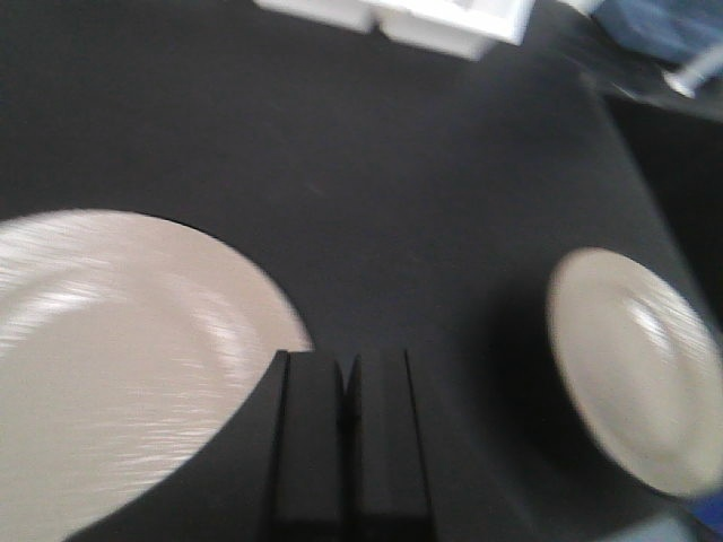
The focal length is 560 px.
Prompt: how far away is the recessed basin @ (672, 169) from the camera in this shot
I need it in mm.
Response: 914 millimetres

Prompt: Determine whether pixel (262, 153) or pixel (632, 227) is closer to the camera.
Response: Pixel (262, 153)

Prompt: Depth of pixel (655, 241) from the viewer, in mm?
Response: 684 millimetres

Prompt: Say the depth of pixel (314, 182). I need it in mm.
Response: 485 millimetres

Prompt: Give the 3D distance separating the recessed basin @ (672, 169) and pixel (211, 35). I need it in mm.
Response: 767 millimetres

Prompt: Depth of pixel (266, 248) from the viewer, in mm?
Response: 425 millimetres

